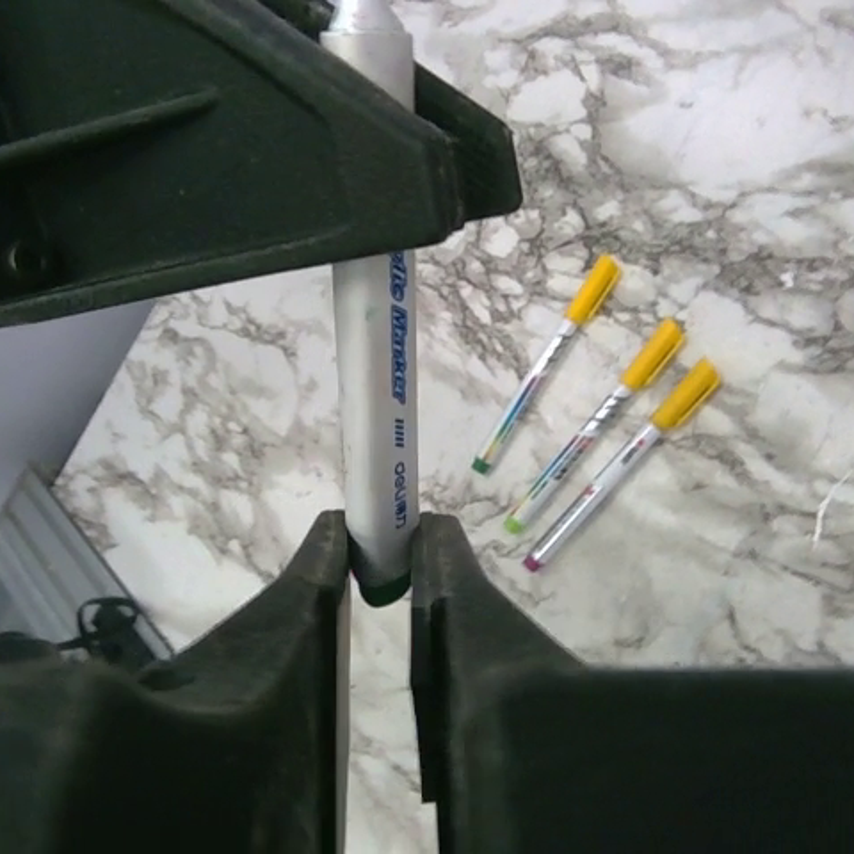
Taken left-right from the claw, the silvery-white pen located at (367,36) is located 0.1 centimetres to the left.
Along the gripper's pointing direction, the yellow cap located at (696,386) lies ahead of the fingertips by 18.0 centimetres.
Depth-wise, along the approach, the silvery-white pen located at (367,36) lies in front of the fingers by 2.5 centimetres.
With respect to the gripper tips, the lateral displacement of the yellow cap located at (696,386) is 14.3 centimetres to the right.
